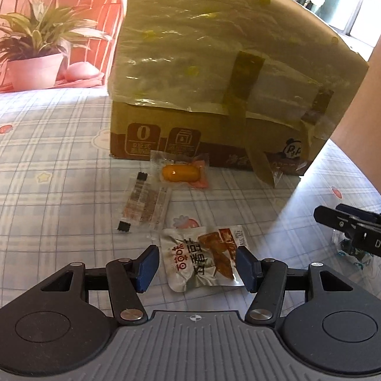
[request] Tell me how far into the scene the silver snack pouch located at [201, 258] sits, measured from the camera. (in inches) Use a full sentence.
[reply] The depth of the silver snack pouch located at [201, 258] is 7.1 in.
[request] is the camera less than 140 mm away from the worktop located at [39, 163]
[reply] No
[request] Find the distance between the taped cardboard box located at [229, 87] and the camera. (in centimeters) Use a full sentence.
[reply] The camera sees the taped cardboard box located at [229, 87] at a depth of 19.2 cm.
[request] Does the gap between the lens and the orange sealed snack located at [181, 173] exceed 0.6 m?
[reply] No
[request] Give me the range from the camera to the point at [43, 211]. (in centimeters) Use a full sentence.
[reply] From the lens, the point at [43, 211] is about 17.3 cm away.
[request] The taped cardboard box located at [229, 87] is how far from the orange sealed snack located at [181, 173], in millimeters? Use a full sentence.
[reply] The estimated distance from the taped cardboard box located at [229, 87] to the orange sealed snack located at [181, 173] is 105 mm.
